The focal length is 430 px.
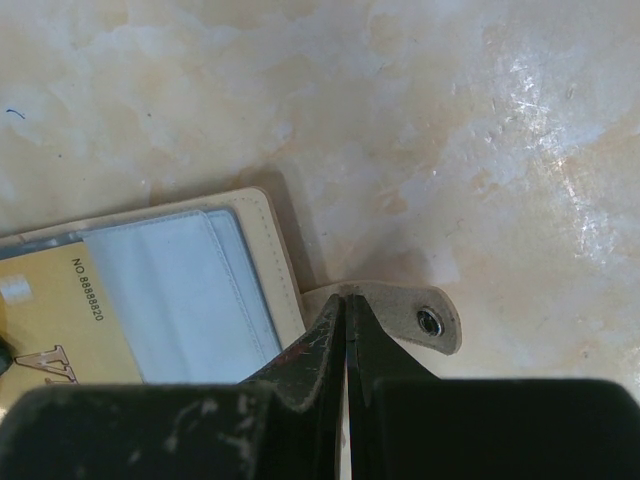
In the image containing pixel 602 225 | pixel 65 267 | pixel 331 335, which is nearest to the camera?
pixel 331 335

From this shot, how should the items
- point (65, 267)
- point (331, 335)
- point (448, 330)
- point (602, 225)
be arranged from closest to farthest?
point (331, 335) < point (602, 225) < point (448, 330) < point (65, 267)

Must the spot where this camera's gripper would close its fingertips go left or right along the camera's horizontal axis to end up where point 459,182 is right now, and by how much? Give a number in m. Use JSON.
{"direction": "right", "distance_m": 0.033}

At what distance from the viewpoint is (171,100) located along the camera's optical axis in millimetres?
141

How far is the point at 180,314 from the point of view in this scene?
0.163 m

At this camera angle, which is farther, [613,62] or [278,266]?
[278,266]

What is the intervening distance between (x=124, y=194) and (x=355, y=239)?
83mm

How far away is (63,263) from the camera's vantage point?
165 mm

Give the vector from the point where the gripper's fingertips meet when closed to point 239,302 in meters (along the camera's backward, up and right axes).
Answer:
(-0.006, 0.000, -0.038)

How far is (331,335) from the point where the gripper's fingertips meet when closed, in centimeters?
4.6

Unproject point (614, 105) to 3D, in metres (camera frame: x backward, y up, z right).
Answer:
(-0.112, 0.037, 0.082)

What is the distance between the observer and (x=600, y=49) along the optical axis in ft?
0.355

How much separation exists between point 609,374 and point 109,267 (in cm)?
18.1

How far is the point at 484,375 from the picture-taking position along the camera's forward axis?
0.150m

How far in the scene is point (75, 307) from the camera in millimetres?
169

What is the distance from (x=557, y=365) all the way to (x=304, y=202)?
0.104 meters

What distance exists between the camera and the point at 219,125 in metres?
0.141

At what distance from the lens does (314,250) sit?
14.8cm

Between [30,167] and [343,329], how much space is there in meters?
0.130

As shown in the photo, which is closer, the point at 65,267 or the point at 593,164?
the point at 593,164

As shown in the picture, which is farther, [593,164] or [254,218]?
[254,218]

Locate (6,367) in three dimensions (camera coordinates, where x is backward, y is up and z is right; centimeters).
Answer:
(-16.5, -4.6, -11.2)

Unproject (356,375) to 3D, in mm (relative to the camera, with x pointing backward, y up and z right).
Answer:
(-81, -25, 7)

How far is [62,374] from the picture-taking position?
0.579 ft

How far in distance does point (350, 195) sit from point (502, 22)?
6.5 cm

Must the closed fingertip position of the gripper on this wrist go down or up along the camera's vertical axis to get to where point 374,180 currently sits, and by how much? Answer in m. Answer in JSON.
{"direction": "up", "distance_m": 0.040}

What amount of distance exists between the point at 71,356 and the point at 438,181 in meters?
0.152
